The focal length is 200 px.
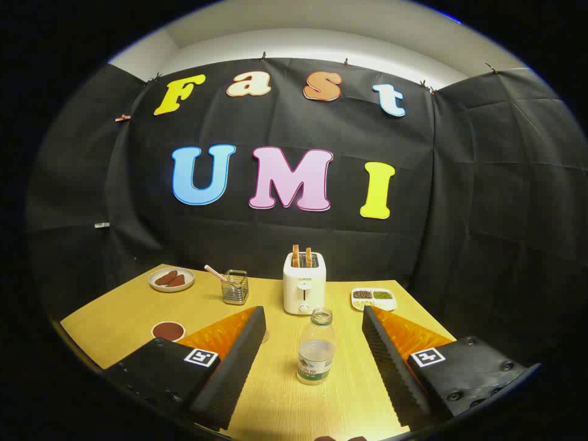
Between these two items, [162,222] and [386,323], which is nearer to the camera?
[386,323]

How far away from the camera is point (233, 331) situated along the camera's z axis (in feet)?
0.339

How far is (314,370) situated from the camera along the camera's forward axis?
9.31 inches

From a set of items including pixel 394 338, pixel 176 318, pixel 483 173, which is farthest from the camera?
pixel 483 173

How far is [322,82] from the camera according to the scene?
794mm

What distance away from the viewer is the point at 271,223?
83.4 cm

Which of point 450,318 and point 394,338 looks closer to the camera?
point 394,338

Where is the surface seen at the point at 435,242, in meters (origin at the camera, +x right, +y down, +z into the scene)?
(0.715, 0.121, 0.832)

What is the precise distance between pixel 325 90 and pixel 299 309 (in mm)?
1084

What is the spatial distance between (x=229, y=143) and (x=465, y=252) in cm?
122.5

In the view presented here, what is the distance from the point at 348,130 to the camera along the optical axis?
2.683ft

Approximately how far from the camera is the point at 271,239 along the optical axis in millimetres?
841

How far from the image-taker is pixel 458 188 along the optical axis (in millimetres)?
728

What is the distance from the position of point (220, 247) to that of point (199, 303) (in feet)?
1.124

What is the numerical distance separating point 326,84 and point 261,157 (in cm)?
57.5

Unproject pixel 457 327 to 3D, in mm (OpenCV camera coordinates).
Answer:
(779, 597, 587)

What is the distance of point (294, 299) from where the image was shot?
1.683 ft
